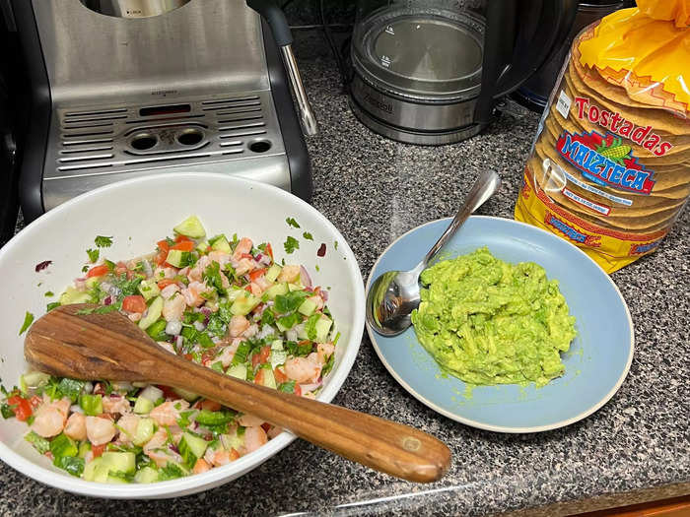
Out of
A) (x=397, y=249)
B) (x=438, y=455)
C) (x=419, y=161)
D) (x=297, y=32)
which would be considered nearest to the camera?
(x=438, y=455)

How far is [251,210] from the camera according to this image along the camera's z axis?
0.68 m

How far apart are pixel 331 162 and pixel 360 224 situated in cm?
13

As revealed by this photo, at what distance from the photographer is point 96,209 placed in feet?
2.13

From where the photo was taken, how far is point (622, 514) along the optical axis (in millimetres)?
687

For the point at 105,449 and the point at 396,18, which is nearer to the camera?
the point at 105,449

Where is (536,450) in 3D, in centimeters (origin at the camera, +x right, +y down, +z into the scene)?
(19, 19, 61)

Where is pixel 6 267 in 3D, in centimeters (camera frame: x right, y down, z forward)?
(-32, 1, 58)

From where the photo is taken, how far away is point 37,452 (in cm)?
50

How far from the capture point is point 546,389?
0.63 m

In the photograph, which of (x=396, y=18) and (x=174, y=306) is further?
(x=396, y=18)

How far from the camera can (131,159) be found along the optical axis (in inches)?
29.5

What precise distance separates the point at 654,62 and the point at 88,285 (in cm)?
62

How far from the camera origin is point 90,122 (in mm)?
793

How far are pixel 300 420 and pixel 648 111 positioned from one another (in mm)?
457

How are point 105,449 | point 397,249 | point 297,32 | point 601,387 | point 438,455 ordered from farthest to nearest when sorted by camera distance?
1. point 297,32
2. point 397,249
3. point 601,387
4. point 105,449
5. point 438,455

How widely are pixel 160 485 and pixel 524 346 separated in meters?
0.38

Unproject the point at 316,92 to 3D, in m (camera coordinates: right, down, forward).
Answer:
(-0.05, -0.27, 1.02)

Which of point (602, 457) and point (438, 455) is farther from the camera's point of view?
point (602, 457)

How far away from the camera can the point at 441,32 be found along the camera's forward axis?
37.1 inches

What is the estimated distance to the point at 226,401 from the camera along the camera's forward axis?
1.64ft

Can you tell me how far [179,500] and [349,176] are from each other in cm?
49

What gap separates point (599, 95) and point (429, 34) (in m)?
0.37
